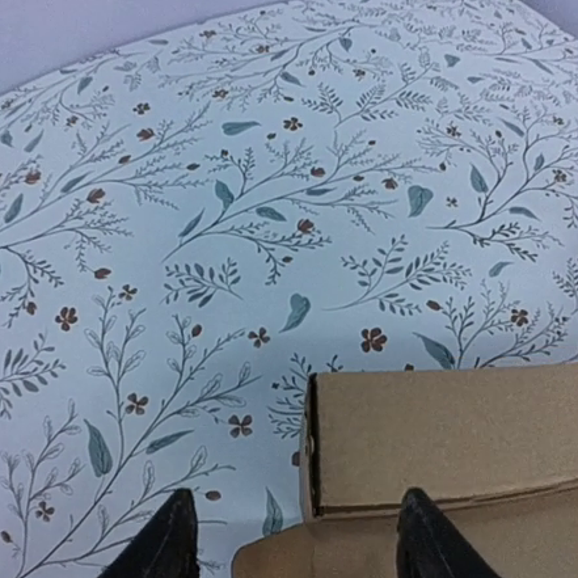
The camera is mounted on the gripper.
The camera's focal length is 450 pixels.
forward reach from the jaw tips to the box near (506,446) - 44 millimetres
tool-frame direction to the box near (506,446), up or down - down
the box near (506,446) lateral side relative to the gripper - right
